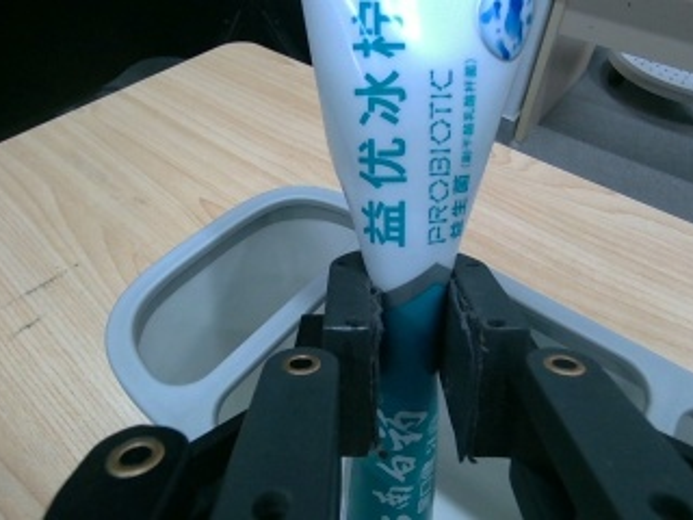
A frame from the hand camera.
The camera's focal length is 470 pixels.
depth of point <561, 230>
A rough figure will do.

The camera is 29 centimetres from point <561, 230>.

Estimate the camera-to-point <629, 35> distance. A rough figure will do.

Around 106 centimetres.

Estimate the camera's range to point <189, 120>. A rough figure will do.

37 centimetres.

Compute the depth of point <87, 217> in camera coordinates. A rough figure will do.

29 centimetres, roughly.

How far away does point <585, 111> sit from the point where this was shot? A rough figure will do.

Its depth is about 150 centimetres.

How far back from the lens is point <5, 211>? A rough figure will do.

Estimated at 30 centimetres.

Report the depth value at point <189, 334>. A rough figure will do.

Its depth is about 13 centimetres.

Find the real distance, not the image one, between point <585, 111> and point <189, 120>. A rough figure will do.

It comes to 149 centimetres.

